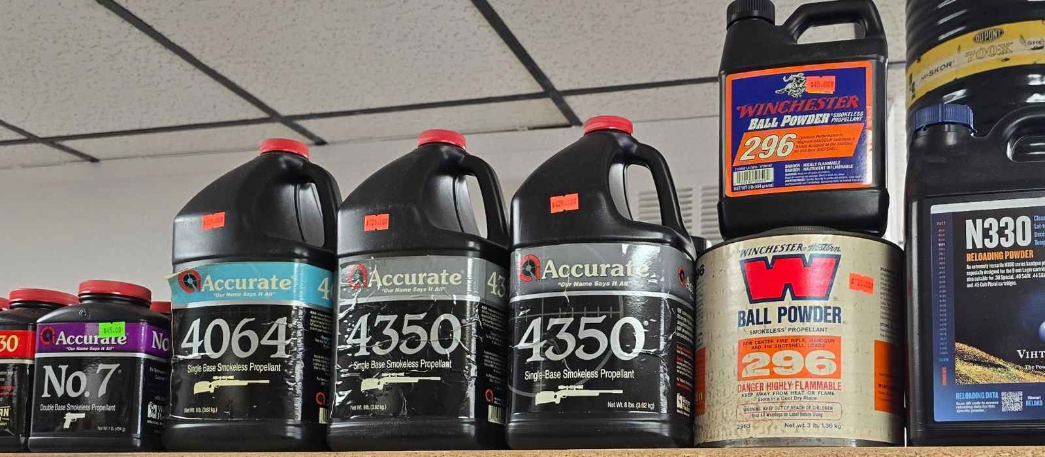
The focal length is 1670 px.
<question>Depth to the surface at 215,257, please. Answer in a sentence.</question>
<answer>The surface at 215,257 appears at a camera distance of 1.39 meters.</answer>
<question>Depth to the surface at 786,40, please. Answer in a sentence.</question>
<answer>The surface at 786,40 appears at a camera distance of 1.33 meters.</answer>
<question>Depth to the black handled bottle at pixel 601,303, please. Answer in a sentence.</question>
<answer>The black handled bottle at pixel 601,303 appears at a camera distance of 1.27 meters.</answer>
